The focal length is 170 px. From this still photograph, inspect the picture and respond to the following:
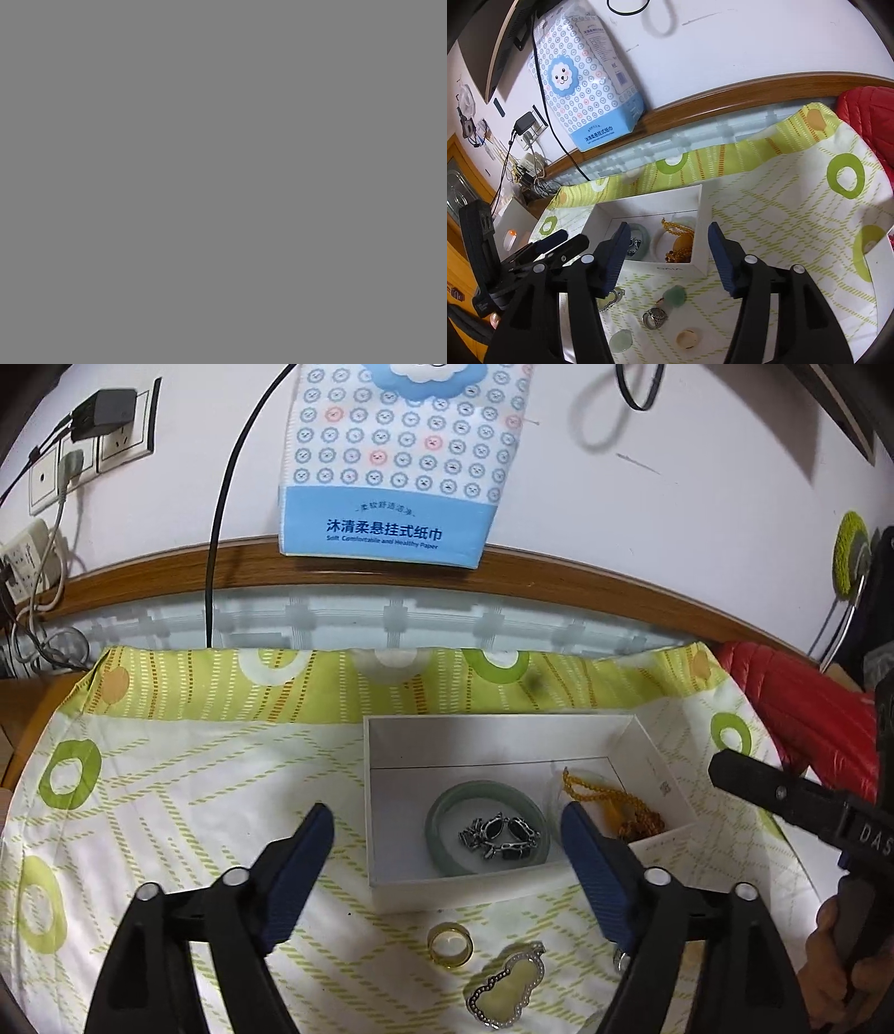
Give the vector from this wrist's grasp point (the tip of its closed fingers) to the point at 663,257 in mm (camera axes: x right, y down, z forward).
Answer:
(-8, 55, 68)

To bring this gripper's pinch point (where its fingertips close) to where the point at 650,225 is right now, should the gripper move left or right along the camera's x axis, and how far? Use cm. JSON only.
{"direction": "left", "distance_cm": 2.8}

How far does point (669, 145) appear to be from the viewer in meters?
0.373

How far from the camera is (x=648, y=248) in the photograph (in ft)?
0.703

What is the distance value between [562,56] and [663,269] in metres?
0.332

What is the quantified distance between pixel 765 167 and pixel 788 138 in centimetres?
6.6

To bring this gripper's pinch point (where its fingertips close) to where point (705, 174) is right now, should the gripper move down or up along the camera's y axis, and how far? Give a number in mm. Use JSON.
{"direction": "up", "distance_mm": 49}

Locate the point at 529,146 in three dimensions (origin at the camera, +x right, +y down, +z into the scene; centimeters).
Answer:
(-49.4, -13.1, 45.0)

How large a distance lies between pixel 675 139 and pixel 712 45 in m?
0.207

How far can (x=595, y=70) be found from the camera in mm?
200

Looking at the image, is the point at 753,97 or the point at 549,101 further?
the point at 549,101

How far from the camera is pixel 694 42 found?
0.683 ft

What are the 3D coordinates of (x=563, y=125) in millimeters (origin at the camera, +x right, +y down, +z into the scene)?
(-212, -118, 286)

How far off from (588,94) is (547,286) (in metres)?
0.273

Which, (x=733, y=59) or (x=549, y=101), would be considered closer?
(x=733, y=59)

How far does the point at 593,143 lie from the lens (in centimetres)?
31.3

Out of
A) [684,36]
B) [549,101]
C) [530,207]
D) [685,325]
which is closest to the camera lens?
[685,325]

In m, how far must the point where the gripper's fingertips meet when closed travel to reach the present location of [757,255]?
0.100

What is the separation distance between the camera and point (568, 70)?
0.198 meters

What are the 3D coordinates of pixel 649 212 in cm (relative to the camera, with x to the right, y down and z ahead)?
(-2.8, 4.2, 25.0)

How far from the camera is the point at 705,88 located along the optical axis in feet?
0.859

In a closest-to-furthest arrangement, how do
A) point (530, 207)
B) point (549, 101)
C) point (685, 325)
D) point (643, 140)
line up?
1. point (685, 325)
2. point (549, 101)
3. point (643, 140)
4. point (530, 207)

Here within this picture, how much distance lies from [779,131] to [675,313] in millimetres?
280

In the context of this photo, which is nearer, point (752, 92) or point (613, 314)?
point (613, 314)

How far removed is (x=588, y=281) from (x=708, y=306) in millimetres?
131

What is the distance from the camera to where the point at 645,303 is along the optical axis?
0.529ft

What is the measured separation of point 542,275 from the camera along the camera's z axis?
0.181ft
